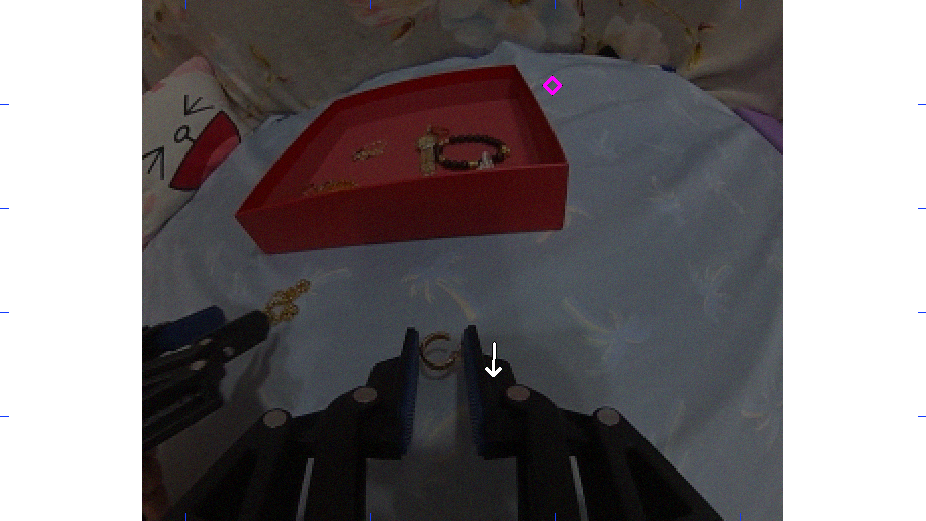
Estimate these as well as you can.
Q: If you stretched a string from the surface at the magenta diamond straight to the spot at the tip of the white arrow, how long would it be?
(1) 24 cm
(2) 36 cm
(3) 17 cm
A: 2
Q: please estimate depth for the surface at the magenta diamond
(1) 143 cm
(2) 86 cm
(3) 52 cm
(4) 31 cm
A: 4
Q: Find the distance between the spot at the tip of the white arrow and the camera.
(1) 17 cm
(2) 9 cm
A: 2
